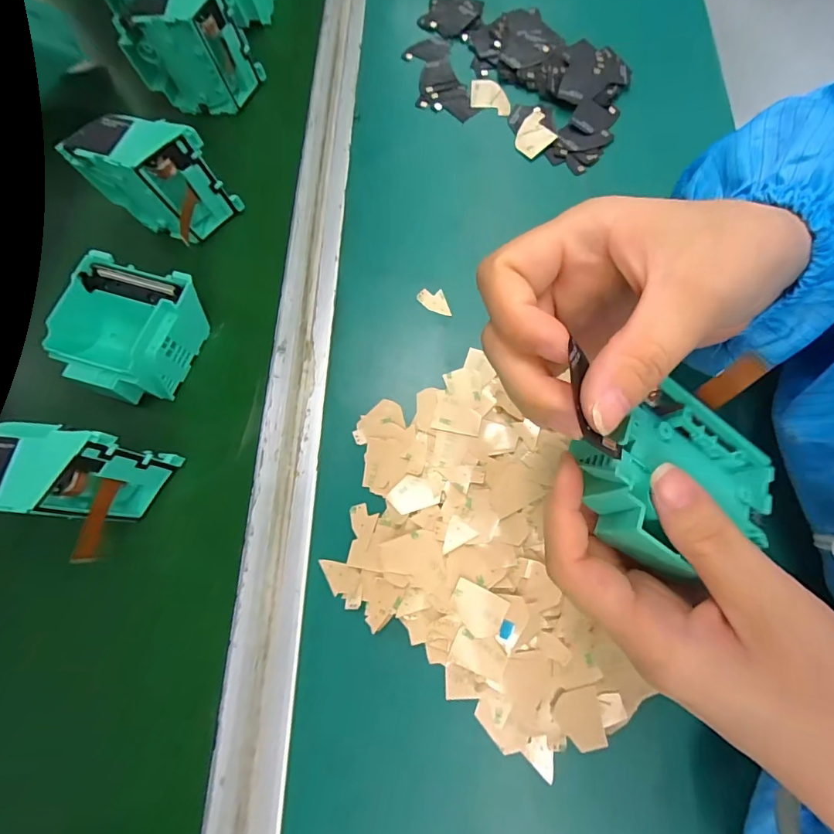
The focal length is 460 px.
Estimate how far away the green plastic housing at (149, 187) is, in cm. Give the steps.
Opposite edges: (99, 117), (217, 230)
Actual span ≈ 11.1 cm
Span in the image = √((217 − 99)² + (230 − 117)²) = 163 px
Depth = focal length × actual span ÷ span in the image = 460 × 11.1 ÷ 163 = 31.3 cm
